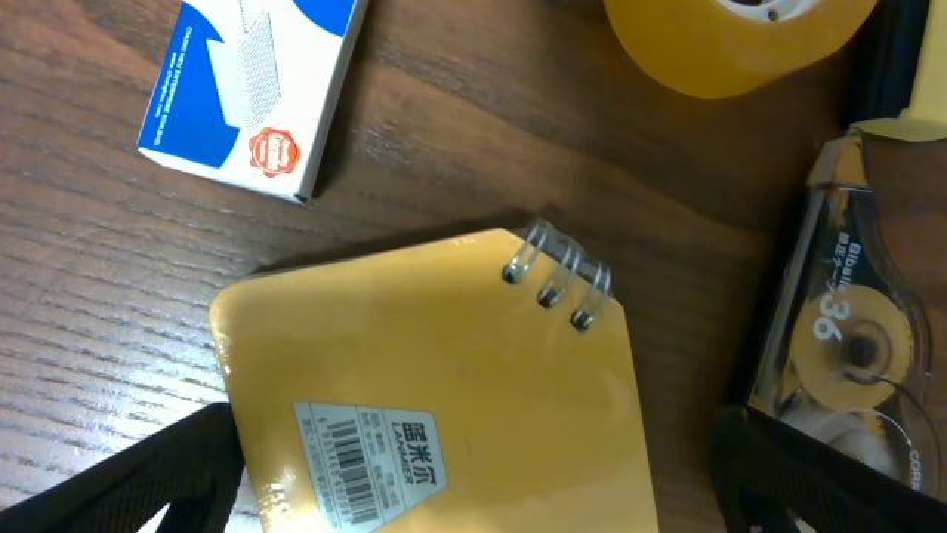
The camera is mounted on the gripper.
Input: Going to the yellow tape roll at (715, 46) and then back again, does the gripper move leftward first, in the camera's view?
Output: no
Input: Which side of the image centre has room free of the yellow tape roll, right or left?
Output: left
